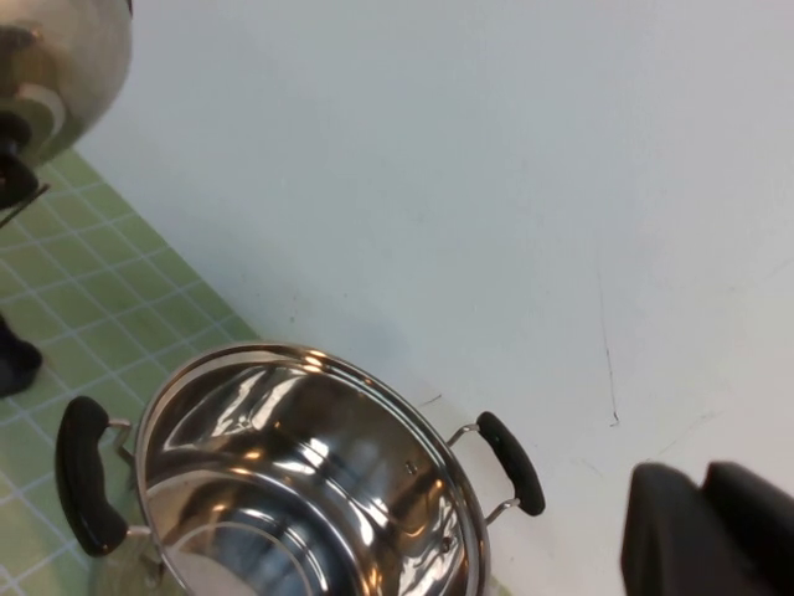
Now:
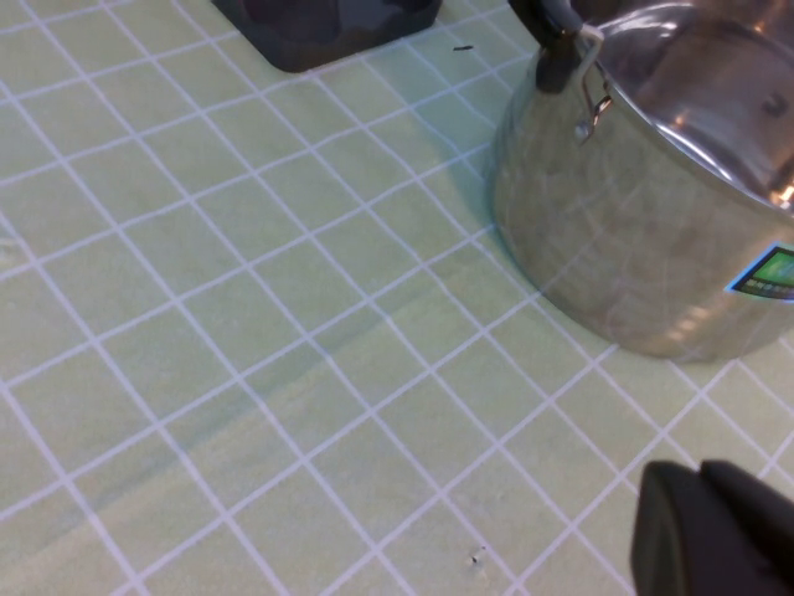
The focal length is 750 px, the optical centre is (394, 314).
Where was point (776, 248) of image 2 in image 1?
out of view
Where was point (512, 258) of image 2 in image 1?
out of view
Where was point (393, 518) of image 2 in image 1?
out of view
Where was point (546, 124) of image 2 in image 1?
[124, 566]
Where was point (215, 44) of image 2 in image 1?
out of view
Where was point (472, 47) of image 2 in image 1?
hidden
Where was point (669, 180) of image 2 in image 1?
out of view
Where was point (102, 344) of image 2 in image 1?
out of view
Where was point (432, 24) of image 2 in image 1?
[56, 392]
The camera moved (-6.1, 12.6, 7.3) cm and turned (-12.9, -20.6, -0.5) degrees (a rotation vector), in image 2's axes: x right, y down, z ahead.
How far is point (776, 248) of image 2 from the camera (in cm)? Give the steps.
Same point in image 1: out of view, so can't triangulate
Estimated depth ≈ 33.0 cm
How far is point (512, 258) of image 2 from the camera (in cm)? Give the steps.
Same point in image 1: out of view, so can't triangulate
Estimated depth ≈ 43.4 cm
